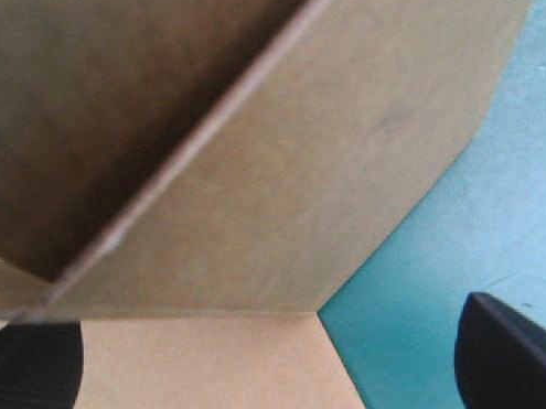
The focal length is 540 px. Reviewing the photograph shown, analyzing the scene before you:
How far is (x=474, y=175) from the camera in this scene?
9.04 inches

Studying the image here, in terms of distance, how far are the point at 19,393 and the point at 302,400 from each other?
15.7cm

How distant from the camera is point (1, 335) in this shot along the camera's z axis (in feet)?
0.322

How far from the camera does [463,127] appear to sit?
200mm

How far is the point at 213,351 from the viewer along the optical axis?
0.242 m

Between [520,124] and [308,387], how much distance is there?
0.141 meters

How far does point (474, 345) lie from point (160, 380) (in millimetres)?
167

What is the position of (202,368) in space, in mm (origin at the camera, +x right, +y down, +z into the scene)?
(-31, 72, 242)

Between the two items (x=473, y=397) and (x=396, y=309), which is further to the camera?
(x=396, y=309)

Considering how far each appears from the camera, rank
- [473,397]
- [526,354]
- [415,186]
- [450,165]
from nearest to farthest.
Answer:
[526,354]
[473,397]
[415,186]
[450,165]

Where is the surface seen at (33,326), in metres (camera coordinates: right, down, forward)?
(-0.044, 0.023, 0.101)

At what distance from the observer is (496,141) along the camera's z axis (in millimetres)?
230

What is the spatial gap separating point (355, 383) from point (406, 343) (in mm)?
27

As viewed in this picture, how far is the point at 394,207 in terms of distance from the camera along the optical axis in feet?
0.661

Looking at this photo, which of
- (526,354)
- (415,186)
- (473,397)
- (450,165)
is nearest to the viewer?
(526,354)

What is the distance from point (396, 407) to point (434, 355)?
0.026 m

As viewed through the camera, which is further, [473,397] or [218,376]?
[218,376]

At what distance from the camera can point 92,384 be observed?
25.3 centimetres

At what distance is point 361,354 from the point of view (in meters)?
0.230

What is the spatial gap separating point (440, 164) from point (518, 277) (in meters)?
0.056

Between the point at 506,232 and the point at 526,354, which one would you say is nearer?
the point at 526,354

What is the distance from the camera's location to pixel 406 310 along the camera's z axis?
0.228 meters

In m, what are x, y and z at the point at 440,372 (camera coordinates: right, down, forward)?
(0.067, 0.067, 0.223)
